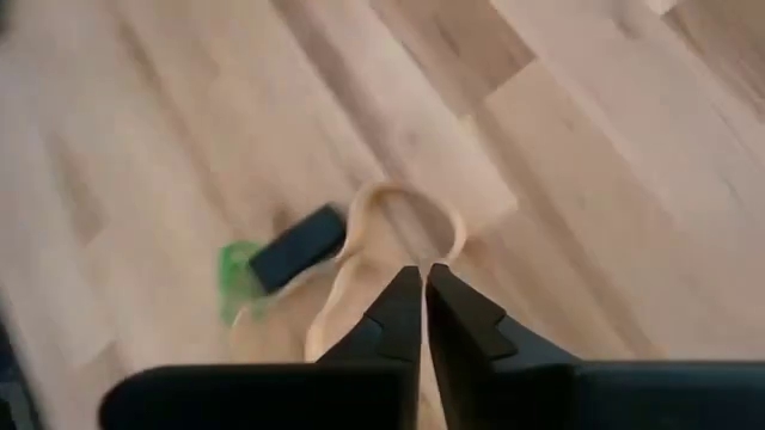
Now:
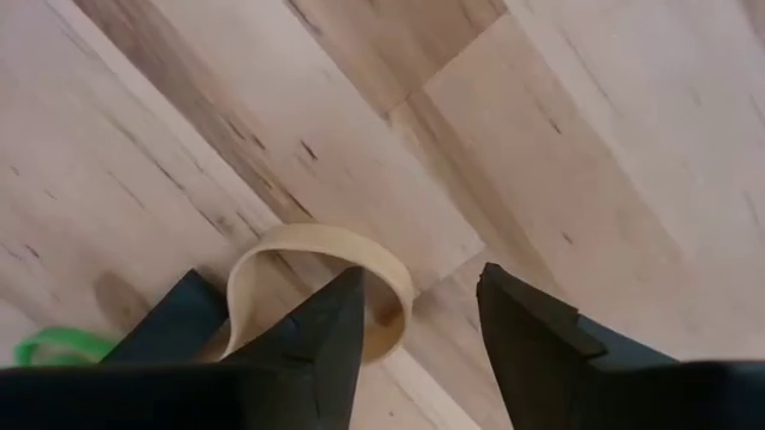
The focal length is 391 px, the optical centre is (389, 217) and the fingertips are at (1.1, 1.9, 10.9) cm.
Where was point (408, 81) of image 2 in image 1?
[473, 98]
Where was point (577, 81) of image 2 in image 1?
[585, 99]
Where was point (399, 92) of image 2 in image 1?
[468, 104]
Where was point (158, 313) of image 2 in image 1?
[295, 233]
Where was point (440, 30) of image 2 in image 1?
[495, 68]
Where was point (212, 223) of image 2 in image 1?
[347, 178]
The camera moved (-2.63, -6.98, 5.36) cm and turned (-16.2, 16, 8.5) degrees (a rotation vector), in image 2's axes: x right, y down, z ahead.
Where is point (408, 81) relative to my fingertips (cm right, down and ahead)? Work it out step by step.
In image 1: (473, 98)
Lens distortion: small
Without the rotation = (473, 98) rotated by (16.2, -16, -8.5) degrees = (336, -40)
Parallax in y = -40 − 81 = -121 px
Pixels from centre = -40 − 217 = -257 px
Depth = (focal length × move down − pixels from centre × move ahead) ÷ parallax = (391 × (-6.98) − (-257) × 5.36) ÷ (-121) = (-2729.18 − (-1377.52)) ÷ (-121) = -1351.66 ÷ (-121) = 11.2 cm
Right of the camera = (x − centre x) × depth ÷ focal length = (408 − 389) × 11.2 ÷ 391 = 0.5 cm
Down from the camera = (y − centre y) × depth ÷ focal length = (81 − 217) × 11.2 ÷ 391 = -3.9 cm
Offset = (right, down, depth) − fingertips = (0.5, -3.9, 11.2) − (1.1, 1.9, 10.9) = (-0.6, -5.8, 0.3) cm
Between the fingers? no
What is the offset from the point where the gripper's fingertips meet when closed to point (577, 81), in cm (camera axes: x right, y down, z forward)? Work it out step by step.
In image 1: (585, 99)
Lens distortion: small
Without the rotation = (585, 99) rotated by (16.2, -16, -8.5) degrees = (452, -41)
Parallax in x = 452 − 577 = -125 px
Pixels from centre = 452 − 389 = 63 px
Depth = (focal length × move right − pixels from centre × move ahead) ÷ parallax = (391 × (-2.63) − 63 × 5.36) ÷ (-125) = (-1028.33 − 337.68) ÷ (-125) = -1366.01 ÷ (-125) = 10.9 cm
Right of the camera = (x − centre x) × depth ÷ focal length = (577 − 389) × 10.9 ÷ 391 = 5.2 cm
Down from the camera = (y − centre y) × depth ÷ focal length = (81 − 217) × 10.9 ÷ 391 = -3.8 cm
Offset = (right, down, depth) − fingertips = (5.2, -3.8, 10.9) − (1.1, 1.9, 10.9) = (4.1, -5.7, 0.0) cm
Between the fingers? no
